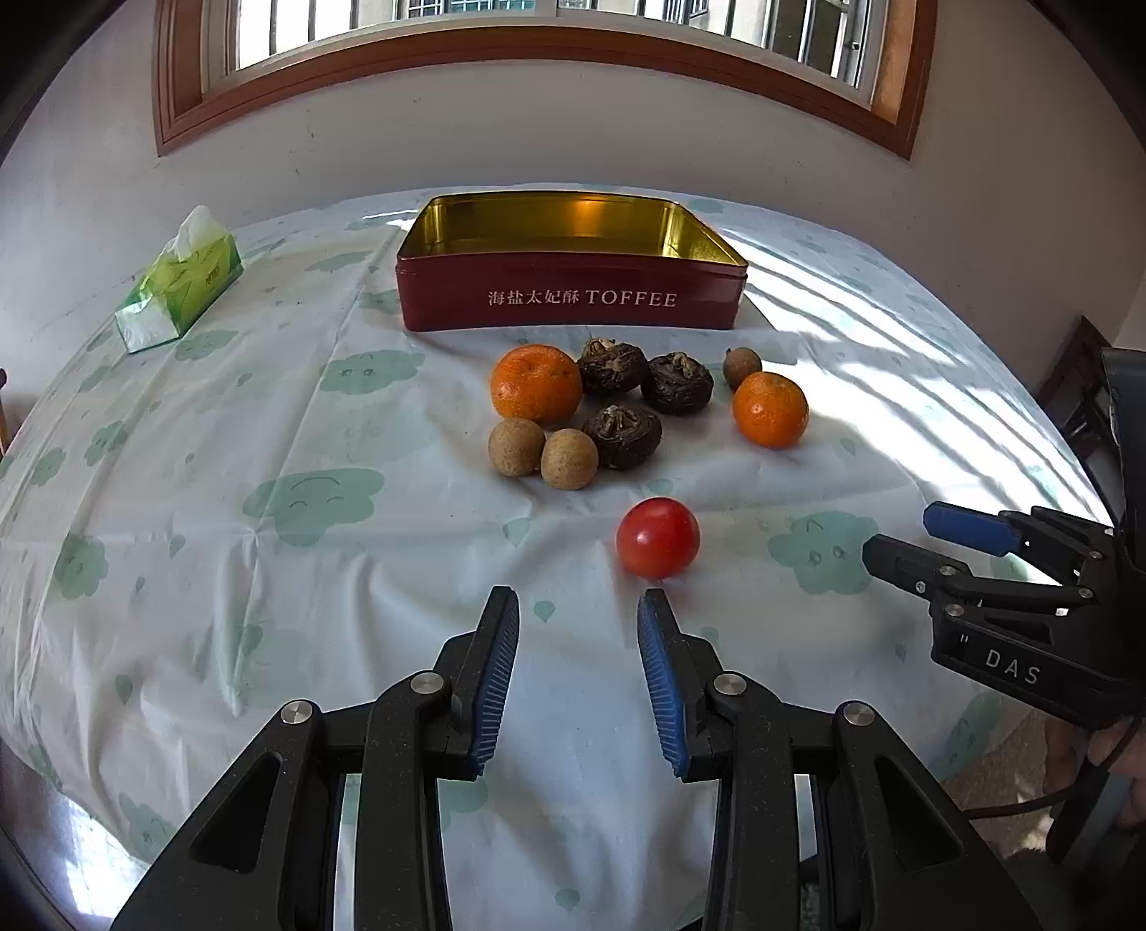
1. Estimate the small red tomato's real width, not how big it looks in the image. Roughly is fine.
Around 3 cm
